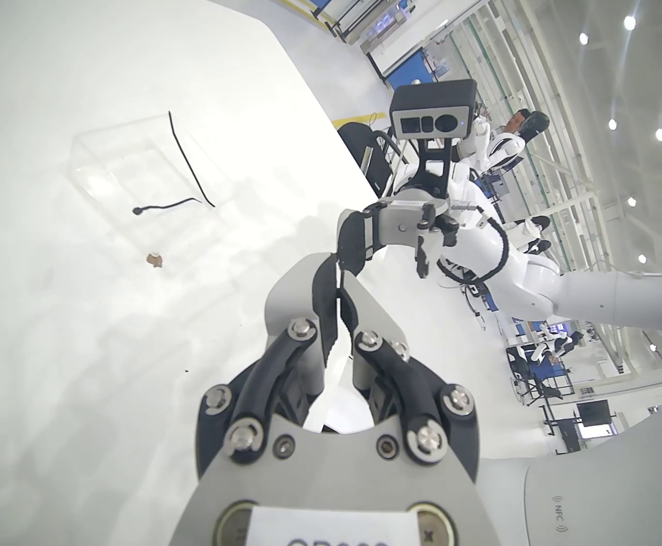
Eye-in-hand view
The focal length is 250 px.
Question: Now find how far the strip @ (191, 168) is from the small brown scrap @ (154, 259).
Answer: 4.3in

Question: what depth is the small brown scrap @ (154, 259) at
Answer: Close to 8.1in.

Question: depth of the strip @ (191, 168)
Answer: 10.0in.

